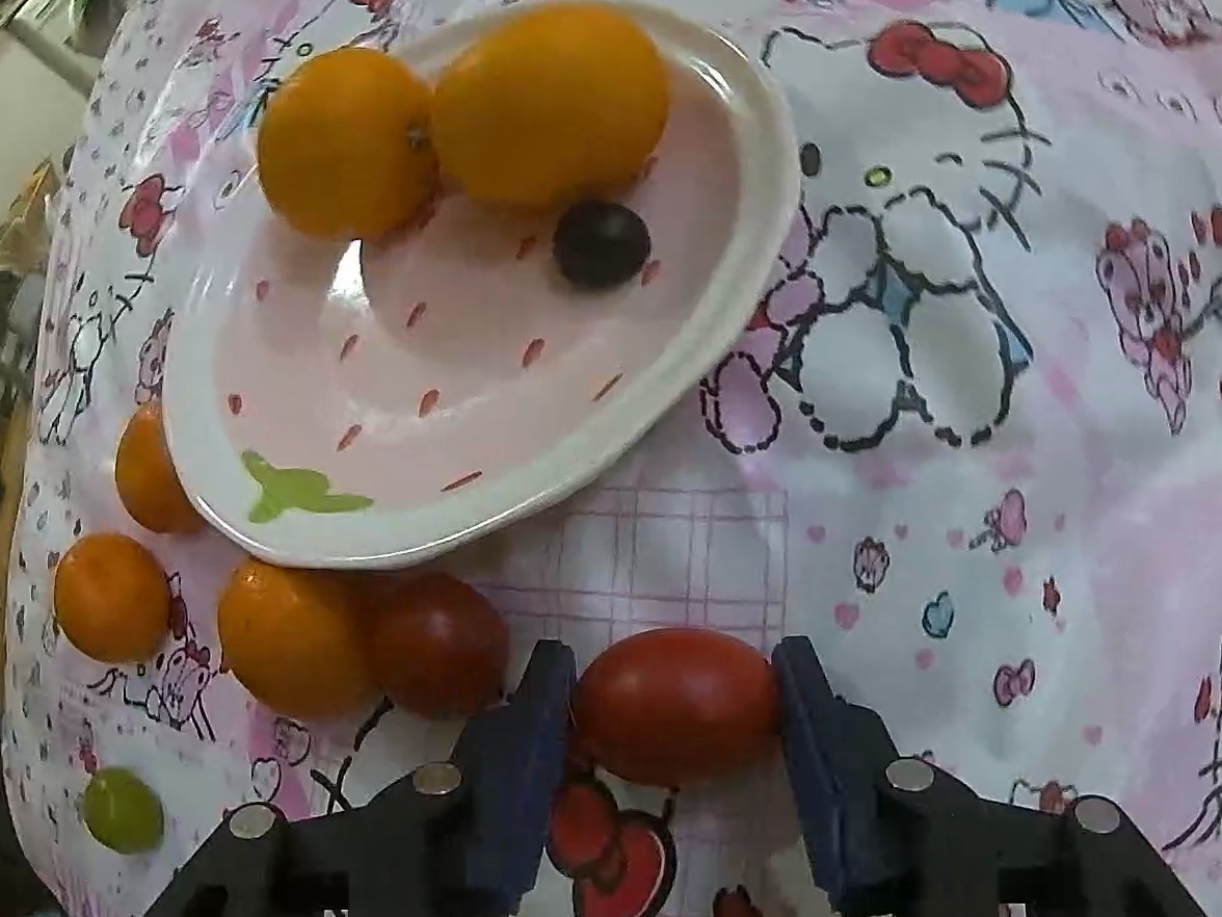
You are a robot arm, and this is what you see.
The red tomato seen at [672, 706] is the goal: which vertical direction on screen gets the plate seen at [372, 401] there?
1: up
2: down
2

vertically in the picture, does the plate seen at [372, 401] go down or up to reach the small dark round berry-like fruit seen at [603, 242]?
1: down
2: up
2

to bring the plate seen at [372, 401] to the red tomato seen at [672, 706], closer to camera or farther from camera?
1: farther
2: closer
2

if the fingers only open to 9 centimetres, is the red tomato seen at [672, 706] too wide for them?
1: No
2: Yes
1

